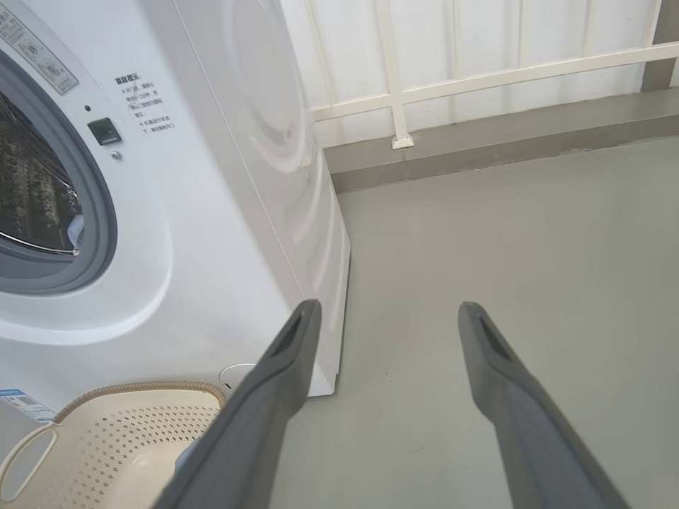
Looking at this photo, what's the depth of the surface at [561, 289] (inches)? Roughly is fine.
23 in
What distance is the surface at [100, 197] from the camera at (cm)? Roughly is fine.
38 cm
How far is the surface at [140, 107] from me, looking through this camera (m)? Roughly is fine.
0.30 m
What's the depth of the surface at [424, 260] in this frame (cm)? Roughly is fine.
77 cm
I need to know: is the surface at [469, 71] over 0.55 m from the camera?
Yes
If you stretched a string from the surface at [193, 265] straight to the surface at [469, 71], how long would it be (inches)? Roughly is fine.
39 in
